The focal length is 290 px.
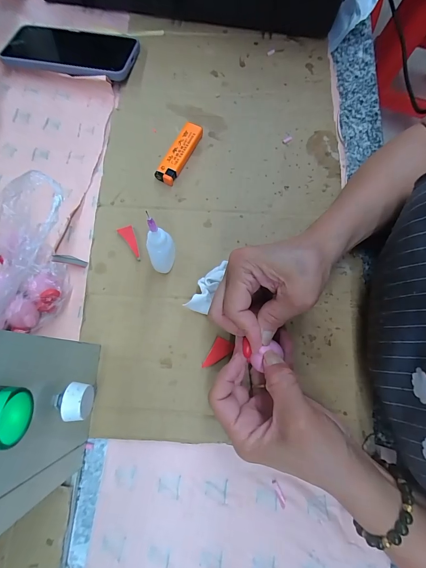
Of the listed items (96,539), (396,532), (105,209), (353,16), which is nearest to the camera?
(396,532)

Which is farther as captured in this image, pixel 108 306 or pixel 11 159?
pixel 11 159

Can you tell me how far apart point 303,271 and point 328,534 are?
0.230m

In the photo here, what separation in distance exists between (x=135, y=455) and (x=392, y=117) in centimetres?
156.5

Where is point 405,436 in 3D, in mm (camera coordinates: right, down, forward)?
(144, 114, 221)

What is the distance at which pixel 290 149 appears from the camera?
0.349 meters

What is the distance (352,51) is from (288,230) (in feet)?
0.989

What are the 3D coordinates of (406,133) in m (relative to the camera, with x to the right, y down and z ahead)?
(0.205, -0.159, 0.308)

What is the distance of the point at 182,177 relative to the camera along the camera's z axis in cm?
33.4

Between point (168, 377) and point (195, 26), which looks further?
point (195, 26)

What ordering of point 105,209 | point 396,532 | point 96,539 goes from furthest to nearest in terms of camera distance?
point 105,209 > point 96,539 > point 396,532

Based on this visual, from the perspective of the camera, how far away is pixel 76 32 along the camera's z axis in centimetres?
37.1

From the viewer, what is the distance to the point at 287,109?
0.369 meters

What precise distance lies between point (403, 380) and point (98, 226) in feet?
1.048

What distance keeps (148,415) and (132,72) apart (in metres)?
0.409

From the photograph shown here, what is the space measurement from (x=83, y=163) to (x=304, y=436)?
35.5 centimetres

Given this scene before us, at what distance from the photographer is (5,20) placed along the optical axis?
0.389m

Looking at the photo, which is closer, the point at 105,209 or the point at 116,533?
the point at 116,533

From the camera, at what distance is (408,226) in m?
0.234

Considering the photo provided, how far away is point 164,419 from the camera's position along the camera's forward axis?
269 mm

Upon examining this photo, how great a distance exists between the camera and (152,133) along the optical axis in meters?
0.349

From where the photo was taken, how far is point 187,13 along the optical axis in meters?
0.378

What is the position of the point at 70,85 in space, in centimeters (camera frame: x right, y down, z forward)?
(-18.1, -25.1, 36.0)
